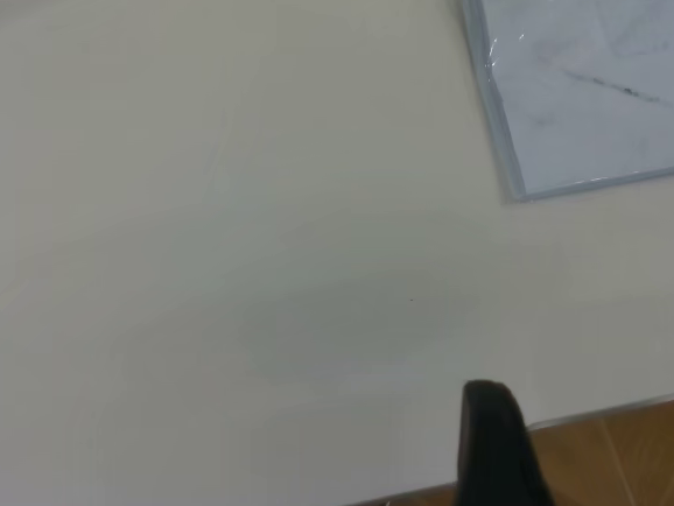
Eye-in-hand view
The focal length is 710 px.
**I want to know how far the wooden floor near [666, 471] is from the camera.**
1.198 meters or so.

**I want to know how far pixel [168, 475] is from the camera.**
0.462 meters or so.

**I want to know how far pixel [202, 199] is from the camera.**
0.550 meters or so.

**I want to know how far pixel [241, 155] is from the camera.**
0.565 meters or so.

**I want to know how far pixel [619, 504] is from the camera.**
1.183 meters or so.

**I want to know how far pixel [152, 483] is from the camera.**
0.460 meters or so.

